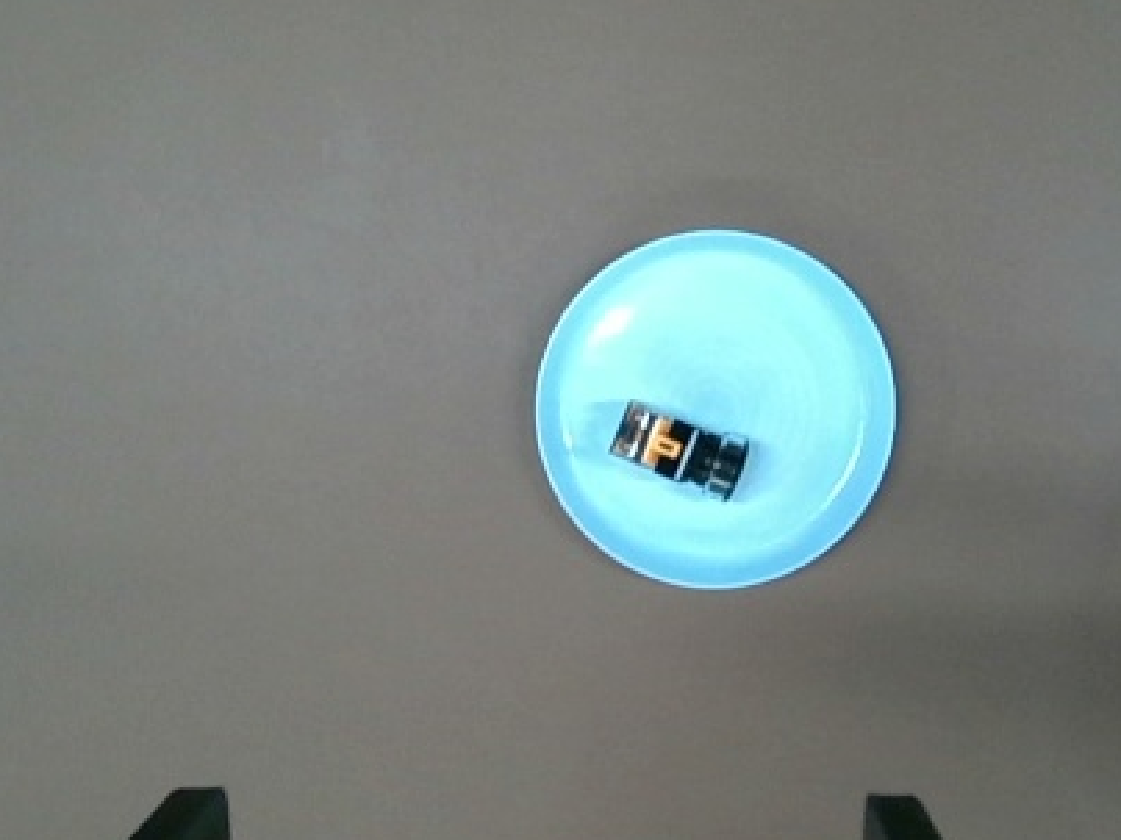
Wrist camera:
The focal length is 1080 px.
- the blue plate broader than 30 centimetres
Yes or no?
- no
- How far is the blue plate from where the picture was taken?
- The blue plate sits about 57.1 centimetres away.
